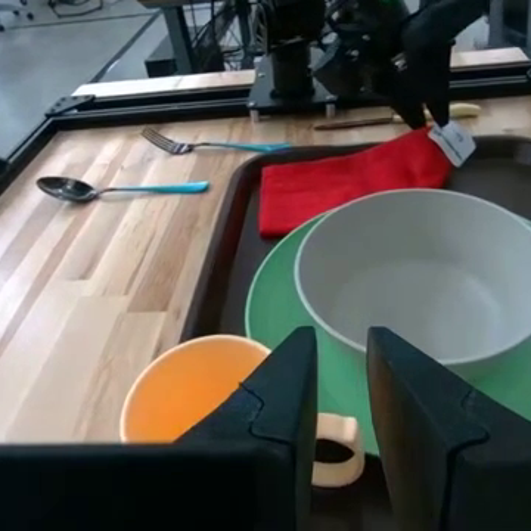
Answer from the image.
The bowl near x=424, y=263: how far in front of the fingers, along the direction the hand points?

27.7cm

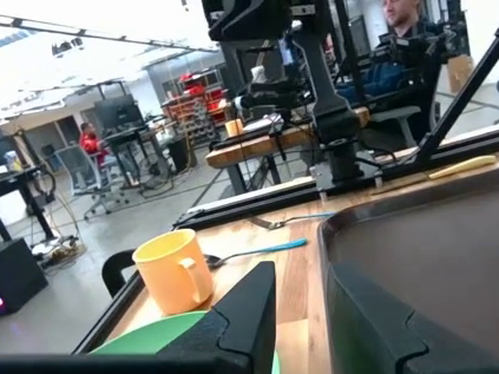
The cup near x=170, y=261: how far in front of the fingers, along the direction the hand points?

33.3cm

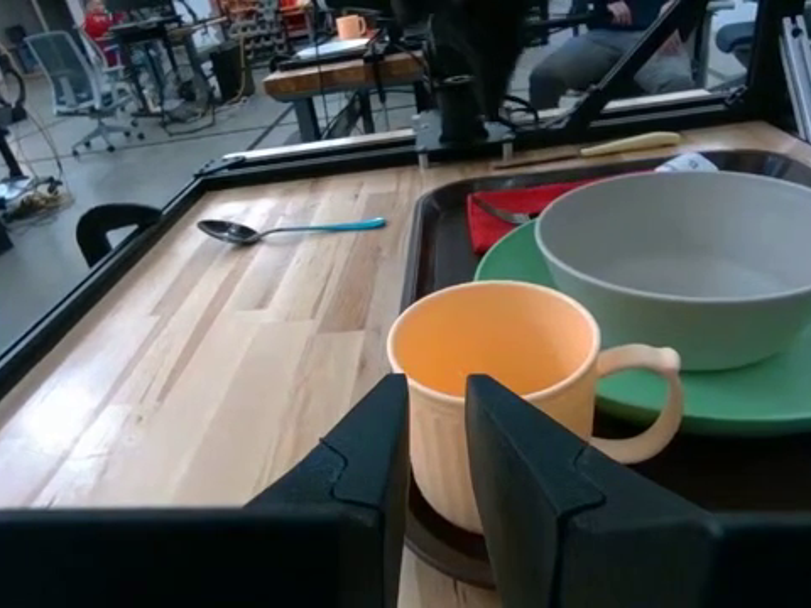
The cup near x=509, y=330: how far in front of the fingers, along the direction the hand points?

14.1cm

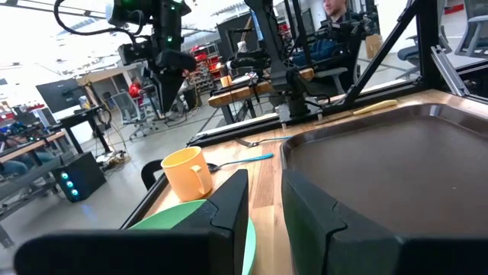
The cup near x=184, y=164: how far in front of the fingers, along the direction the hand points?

33.4cm

